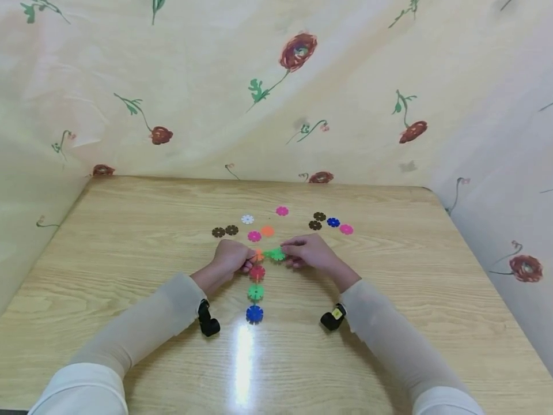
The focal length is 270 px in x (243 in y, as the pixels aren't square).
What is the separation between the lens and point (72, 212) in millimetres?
660

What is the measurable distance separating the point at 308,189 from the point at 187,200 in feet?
1.125

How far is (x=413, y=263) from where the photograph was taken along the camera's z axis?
0.644 meters

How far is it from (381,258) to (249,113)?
46.8cm

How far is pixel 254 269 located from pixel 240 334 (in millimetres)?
141

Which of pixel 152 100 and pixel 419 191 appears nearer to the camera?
pixel 152 100

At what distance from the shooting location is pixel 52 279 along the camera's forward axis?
0.522 metres

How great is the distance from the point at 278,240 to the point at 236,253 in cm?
14.3

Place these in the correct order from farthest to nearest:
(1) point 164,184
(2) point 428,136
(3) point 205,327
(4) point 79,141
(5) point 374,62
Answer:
(1) point 164,184, (2) point 428,136, (4) point 79,141, (5) point 374,62, (3) point 205,327

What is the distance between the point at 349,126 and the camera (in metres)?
0.660

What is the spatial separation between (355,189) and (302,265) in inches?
13.38

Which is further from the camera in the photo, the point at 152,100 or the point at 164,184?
the point at 164,184

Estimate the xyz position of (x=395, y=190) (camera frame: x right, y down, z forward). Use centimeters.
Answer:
(33.6, -5.3, 82.1)

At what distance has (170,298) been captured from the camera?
43.5cm

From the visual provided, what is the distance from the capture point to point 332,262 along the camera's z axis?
0.535 metres

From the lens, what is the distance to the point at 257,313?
0.521 meters

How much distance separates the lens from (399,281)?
606mm

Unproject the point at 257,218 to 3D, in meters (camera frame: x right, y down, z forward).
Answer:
(-0.050, 0.032, 0.702)

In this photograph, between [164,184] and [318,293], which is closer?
[318,293]

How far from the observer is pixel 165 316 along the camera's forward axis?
420mm

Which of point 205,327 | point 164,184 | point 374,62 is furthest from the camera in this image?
point 164,184

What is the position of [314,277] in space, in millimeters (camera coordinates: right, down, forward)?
(81, 169, 605)

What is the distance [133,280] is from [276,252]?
0.312 metres
